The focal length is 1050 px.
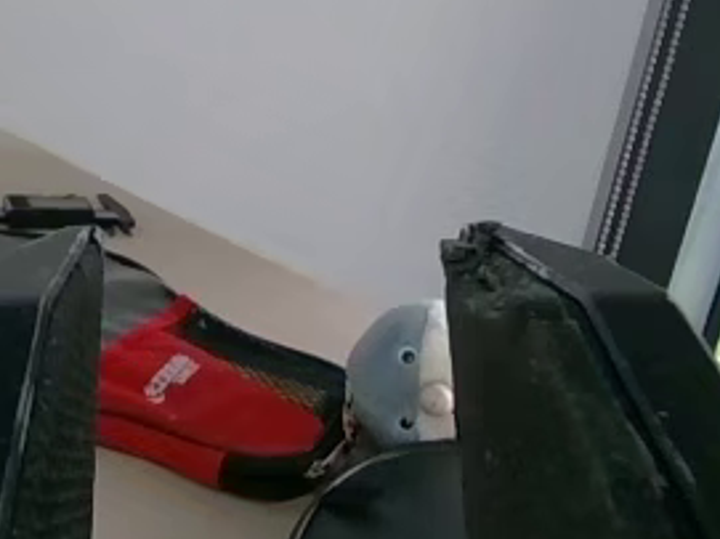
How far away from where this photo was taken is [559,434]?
0.07 meters

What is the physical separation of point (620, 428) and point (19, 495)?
0.04m

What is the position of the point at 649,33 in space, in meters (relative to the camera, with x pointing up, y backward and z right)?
(0.170, -0.781, 0.204)

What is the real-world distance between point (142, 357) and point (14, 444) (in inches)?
17.96

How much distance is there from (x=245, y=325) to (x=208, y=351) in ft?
0.27

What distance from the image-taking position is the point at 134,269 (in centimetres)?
62.1

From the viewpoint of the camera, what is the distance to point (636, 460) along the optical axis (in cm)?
6.7

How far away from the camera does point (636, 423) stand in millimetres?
69

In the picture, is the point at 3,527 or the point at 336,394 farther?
the point at 336,394

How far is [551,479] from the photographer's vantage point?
0.07 meters

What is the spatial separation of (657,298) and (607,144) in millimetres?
768

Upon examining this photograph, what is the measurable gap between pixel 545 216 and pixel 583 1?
6.60 inches

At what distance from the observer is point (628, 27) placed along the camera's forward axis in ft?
2.63

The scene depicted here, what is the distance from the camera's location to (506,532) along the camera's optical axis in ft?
0.28

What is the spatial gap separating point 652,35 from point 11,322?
0.76 meters

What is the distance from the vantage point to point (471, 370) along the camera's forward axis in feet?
0.31

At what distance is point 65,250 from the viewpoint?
0.09 meters

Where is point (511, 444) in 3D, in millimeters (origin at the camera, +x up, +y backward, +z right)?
(-13, -83, 11)

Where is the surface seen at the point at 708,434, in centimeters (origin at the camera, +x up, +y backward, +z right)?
(-1.0, -6.9, 2.1)
